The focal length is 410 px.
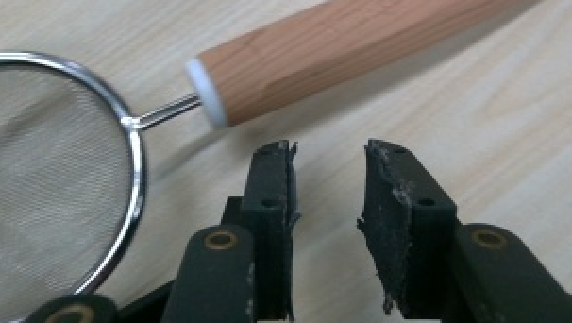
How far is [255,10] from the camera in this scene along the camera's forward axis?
0.154 metres

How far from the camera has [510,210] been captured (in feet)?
0.520

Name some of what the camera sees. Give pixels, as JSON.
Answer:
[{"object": "wooden handle", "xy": [378, 23]}, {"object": "small metal mesh strainer", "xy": [12, 193]}]

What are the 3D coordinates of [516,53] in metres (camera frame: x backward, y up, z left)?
(-0.160, 0.043, -0.093)

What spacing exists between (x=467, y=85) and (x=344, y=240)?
0.078 meters

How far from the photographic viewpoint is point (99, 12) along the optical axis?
0.151m

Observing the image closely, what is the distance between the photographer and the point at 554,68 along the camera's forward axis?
16.0 cm

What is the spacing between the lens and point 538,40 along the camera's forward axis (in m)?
0.160

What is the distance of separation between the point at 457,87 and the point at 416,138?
2.7 cm

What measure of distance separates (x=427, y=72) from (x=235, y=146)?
0.267ft

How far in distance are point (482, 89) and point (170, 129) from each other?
0.406ft

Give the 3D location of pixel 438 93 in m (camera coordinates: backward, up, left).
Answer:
(-0.160, 0.027, -0.061)

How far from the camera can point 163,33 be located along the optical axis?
15.2cm

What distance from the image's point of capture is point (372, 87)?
161 millimetres

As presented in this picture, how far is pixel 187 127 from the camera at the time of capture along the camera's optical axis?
0.160m
